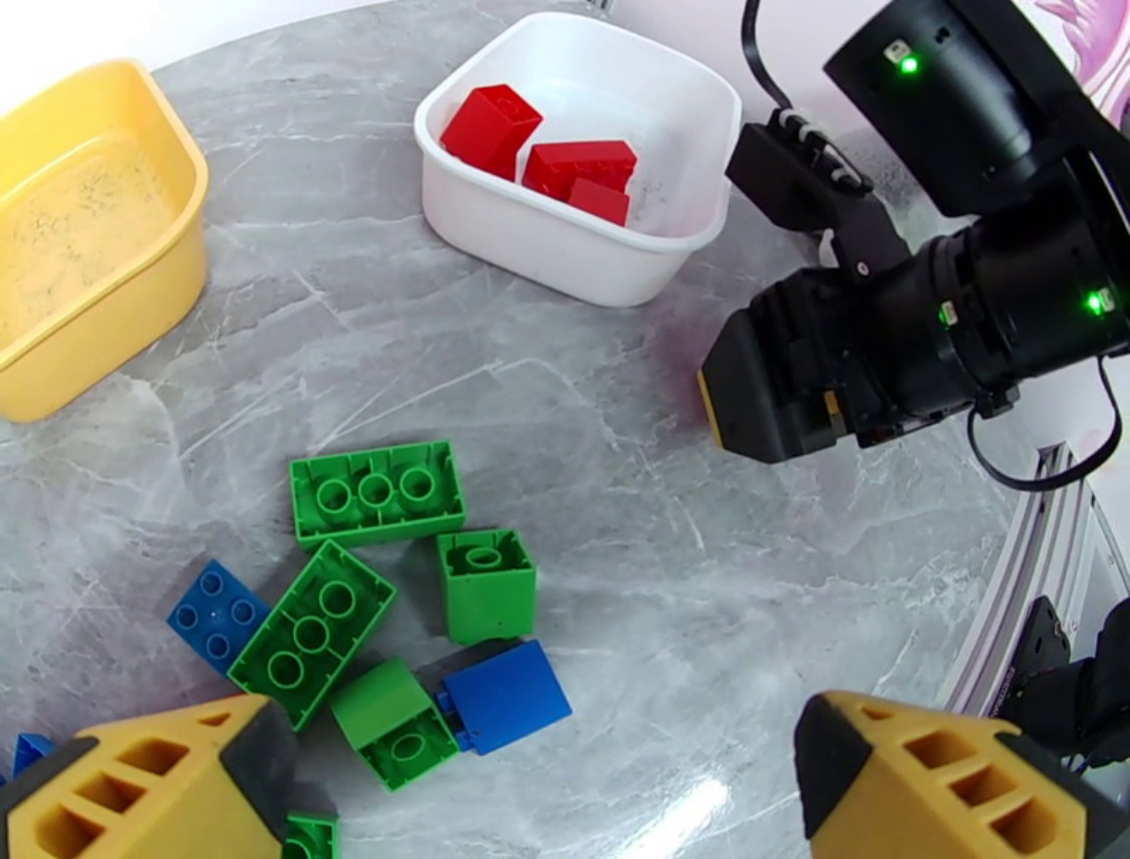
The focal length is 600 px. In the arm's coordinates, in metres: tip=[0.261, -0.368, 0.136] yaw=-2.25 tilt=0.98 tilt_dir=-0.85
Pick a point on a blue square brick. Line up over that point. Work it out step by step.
Blue square brick: at (218, 615)
Going straight down, the gripper lands at: (473, 730)
Error right in the image ≈ -0.094 m
Error up in the image ≈ 0.031 m
Image right, in the arm's axes = (cos(yaw), sin(yaw)) = (cos(-2.25), sin(-2.25)) = (-0.628, -0.778)
Image up, in the arm's axes = (-sin(yaw), cos(yaw)) = (0.778, -0.628)
Move = error right × image right + error up × image up = -0.094 × (-0.628, -0.778) + 0.031 × (0.778, -0.628) = (0.083, 0.054) m
New position = tip + move = (0.261, -0.368) + (0.083, 0.054) = (0.344, -0.314) m
Length of the move = √(0.083² + 0.054²) = 0.099 m
Already lined up (within 0.02 m)? 0.099 ≥ 0.02, so no
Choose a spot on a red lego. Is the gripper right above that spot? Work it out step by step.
Red lego: at (492, 126)
Going straight down, the gripper lands at: (473, 730)
Error right in the image ≈ -0.013 m, ignoring height (the point only appears right of the landing spot because of the viewpoint)
Error up in the image ≈ 0.263 m
Image right, in the arm's axes = (cos(yaw), sin(yaw)) = (cos(-2.25), sin(-2.25)) = (-0.628, -0.778)
Image up, in the arm's axes = (-sin(yaw), cos(yaw)) = (0.778, -0.628)
Move = error right × image right + error up × image up = -0.013 × (-0.628, -0.778) + 0.263 × (0.778, -0.628) = (0.213, -0.155) m
New position = tip + move = (0.261, -0.368) + (0.213, -0.155) = (0.474, -0.523) m
Length of the move = √(0.213² + (-0.155)²) = 0.263 m
Lined up (within 0.02 m)? 0.263 ≥ 0.02, so no
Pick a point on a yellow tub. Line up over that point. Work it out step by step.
Yellow tub: at (103, 171)
Going straight down, the gripper lands at: (473, 730)
Error right in the image ≈ -0.270 m
Error up in the image ≈ 0.283 m
Image right, in the arm's axes = (cos(yaw), sin(yaw)) = (cos(-2.25), sin(-2.25)) = (-0.628, -0.778)
Image up, in the arm's axes = (-sin(yaw), cos(yaw)) = (0.778, -0.628)
Move = error right × image right + error up × image up = -0.270 × (-0.628, -0.778) + 0.283 × (0.778, -0.628) = (0.390, 0.032) m
New position = tip + move = (0.261, -0.368) + (0.390, 0.032) = (0.651, -0.336) m
Length of the move = √(0.390² + 0.032²) = 0.391 m
Already lined up (within 0.02 m)? 0.391 ≥ 0.02, so no
